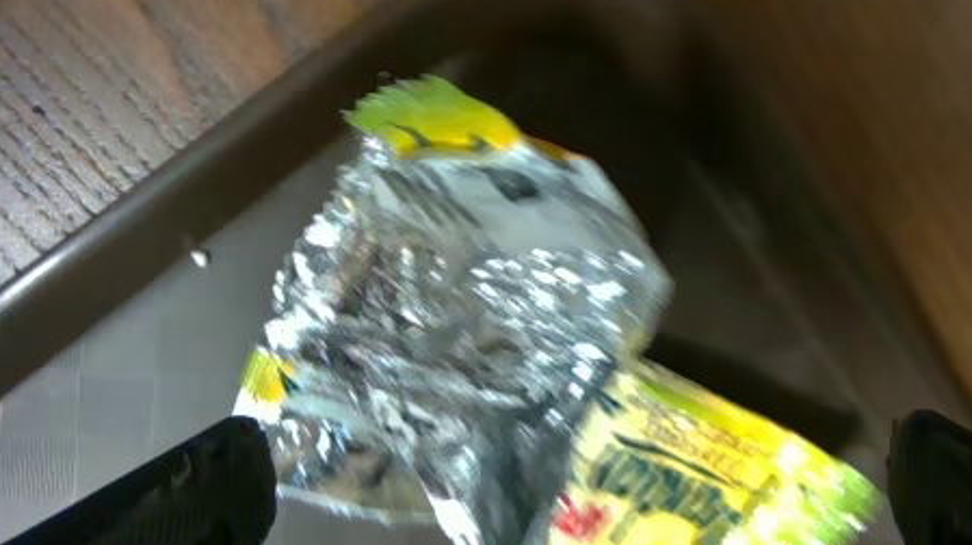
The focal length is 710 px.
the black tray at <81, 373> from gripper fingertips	9.9 cm
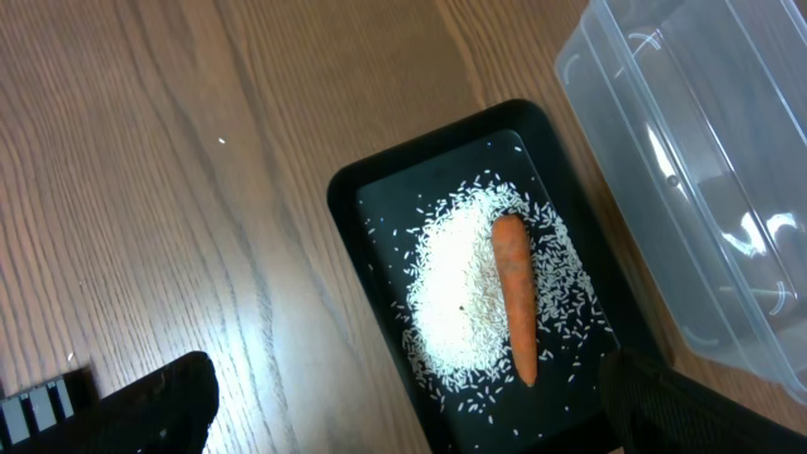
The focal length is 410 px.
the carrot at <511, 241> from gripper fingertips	24.6 cm
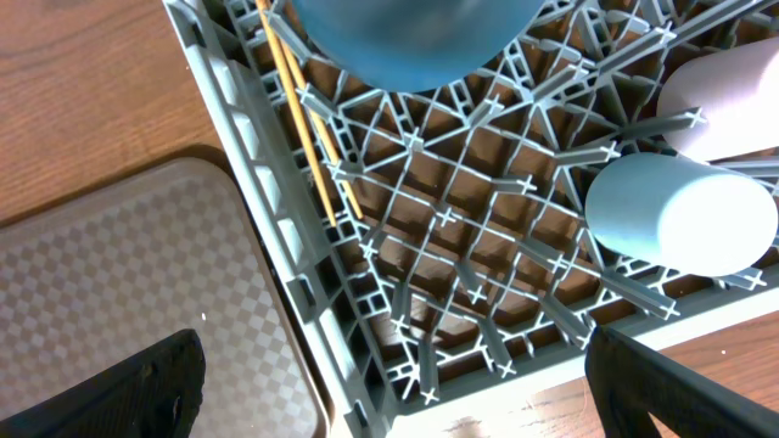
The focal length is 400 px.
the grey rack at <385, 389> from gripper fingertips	25.8 cm
